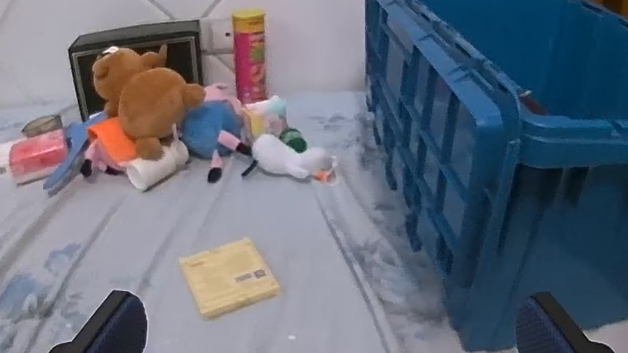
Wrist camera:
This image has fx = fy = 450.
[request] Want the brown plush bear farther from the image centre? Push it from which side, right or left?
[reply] right
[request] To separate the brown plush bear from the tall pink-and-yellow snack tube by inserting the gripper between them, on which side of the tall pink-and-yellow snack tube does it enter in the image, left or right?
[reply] left
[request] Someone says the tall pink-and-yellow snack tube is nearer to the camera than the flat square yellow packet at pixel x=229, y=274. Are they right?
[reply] no
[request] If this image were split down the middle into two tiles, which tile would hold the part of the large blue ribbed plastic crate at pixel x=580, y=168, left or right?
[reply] right
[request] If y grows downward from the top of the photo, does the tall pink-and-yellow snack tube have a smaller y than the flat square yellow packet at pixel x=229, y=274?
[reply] yes
